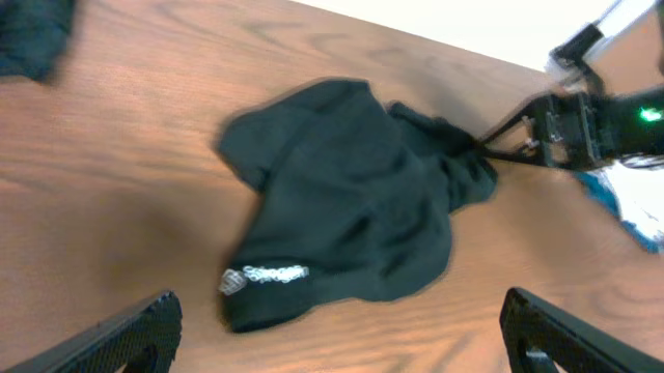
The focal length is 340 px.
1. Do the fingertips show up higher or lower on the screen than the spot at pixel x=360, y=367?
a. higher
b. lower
a.
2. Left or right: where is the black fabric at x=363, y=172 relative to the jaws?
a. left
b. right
b.
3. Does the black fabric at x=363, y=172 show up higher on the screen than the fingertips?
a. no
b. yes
b.
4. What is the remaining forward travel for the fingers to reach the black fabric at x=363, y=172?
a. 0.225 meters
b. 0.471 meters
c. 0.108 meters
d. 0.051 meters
a.
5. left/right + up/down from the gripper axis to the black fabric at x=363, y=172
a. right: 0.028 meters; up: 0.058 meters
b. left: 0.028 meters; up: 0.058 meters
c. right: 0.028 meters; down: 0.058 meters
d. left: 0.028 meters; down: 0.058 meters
c.
